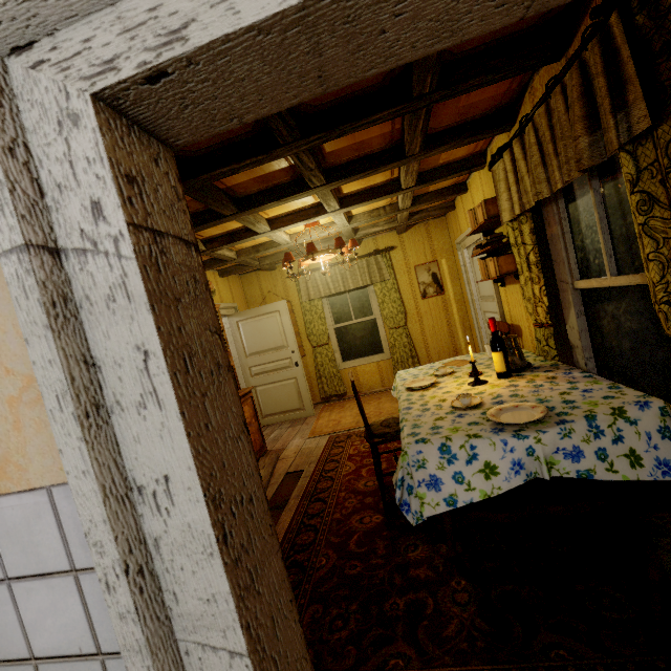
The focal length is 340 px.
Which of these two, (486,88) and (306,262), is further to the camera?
(306,262)

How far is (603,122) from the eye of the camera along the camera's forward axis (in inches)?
58.6

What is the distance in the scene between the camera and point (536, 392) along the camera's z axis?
2.11 meters

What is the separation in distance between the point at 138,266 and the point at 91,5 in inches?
16.4

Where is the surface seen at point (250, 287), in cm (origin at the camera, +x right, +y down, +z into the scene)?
(-172, -96, 676)

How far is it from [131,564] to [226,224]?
144 inches

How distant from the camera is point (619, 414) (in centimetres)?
164

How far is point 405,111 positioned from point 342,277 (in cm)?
418

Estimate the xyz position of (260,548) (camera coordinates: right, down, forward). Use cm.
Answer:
(-17, 48, 75)

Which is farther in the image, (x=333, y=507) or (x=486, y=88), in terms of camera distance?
(x=333, y=507)

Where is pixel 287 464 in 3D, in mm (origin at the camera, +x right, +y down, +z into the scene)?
(-592, 1606, 4160)

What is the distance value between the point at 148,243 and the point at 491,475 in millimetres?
1753

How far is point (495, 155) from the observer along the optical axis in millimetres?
2701

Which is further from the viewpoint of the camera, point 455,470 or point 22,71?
point 455,470

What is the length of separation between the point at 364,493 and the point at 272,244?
137 inches

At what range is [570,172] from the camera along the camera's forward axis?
5.89 feet

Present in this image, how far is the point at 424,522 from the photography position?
2.48 m

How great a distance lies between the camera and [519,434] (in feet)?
5.40

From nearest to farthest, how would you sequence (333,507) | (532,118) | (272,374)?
(532,118) < (333,507) < (272,374)

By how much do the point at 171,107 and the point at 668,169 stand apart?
1685 millimetres

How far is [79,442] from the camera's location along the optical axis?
578mm

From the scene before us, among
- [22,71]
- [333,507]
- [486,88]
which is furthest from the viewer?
[333,507]

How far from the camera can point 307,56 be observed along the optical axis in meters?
0.60
